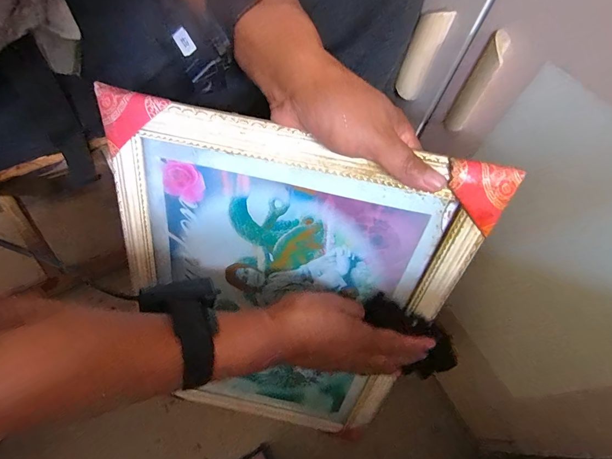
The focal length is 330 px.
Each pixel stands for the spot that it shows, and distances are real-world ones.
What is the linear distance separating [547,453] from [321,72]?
1.703ft

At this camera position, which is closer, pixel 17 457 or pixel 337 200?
pixel 337 200

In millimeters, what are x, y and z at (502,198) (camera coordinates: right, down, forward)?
(160, -25, 287)

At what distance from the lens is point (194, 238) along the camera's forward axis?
14.46 inches

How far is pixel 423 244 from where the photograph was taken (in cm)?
33.0

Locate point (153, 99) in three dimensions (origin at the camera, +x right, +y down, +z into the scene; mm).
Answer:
(-128, -108, 274)

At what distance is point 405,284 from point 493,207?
11.2cm

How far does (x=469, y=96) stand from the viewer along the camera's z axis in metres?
0.33

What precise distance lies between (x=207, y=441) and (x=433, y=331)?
415 millimetres

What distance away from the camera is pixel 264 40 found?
253 millimetres

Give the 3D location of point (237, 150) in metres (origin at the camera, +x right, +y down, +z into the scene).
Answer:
(-0.061, -0.069, 0.290)

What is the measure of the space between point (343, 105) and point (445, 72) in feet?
0.61

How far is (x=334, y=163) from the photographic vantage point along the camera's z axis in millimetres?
287

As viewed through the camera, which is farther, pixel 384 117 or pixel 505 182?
pixel 505 182

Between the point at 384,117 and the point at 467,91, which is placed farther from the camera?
the point at 467,91

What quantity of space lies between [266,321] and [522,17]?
34.1cm

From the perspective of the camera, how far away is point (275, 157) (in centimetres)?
29.0

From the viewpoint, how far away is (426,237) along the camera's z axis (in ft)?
1.07

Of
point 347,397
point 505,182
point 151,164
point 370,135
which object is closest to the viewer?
point 370,135

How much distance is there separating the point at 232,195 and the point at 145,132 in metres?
0.10

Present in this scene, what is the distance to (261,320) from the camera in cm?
29.0

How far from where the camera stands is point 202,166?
314mm

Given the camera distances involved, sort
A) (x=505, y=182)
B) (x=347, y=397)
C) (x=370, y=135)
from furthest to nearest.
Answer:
(x=347, y=397) → (x=505, y=182) → (x=370, y=135)
